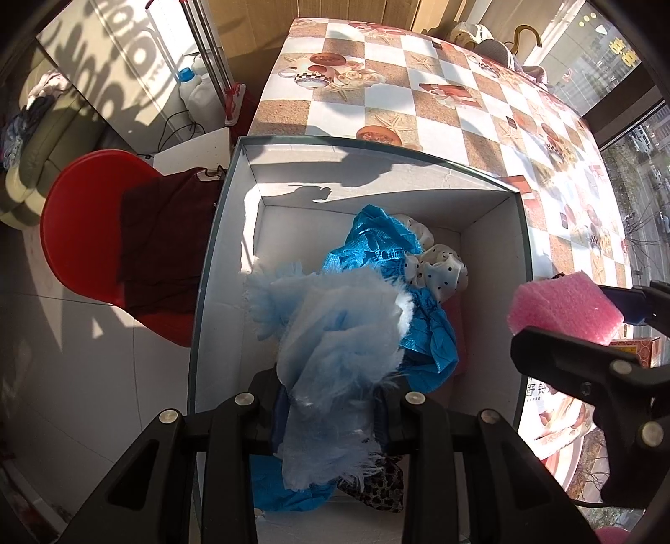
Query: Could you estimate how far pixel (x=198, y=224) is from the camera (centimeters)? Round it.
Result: Close to 46 centimeters.
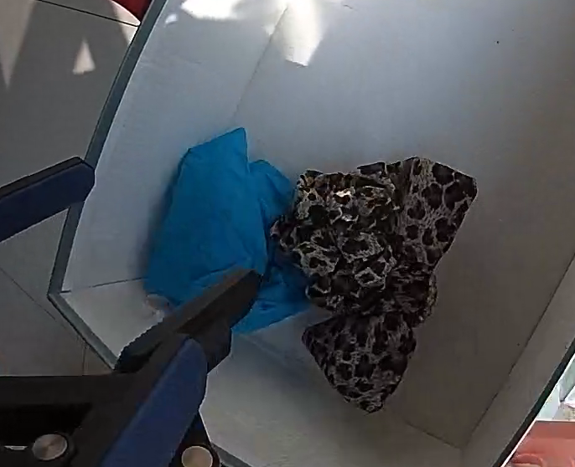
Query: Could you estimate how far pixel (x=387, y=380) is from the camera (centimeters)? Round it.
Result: Close to 22 centimeters.
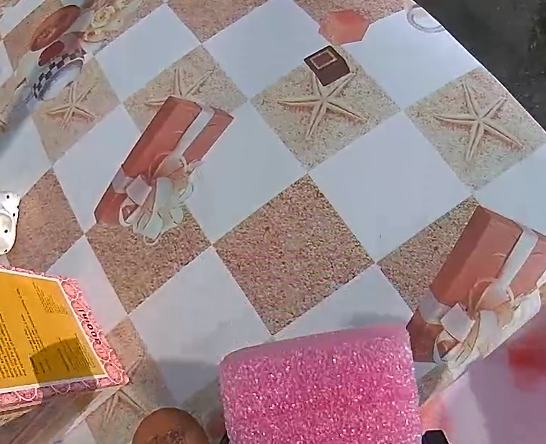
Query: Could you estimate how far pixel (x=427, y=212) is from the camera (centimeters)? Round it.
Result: Close to 23 centimeters.
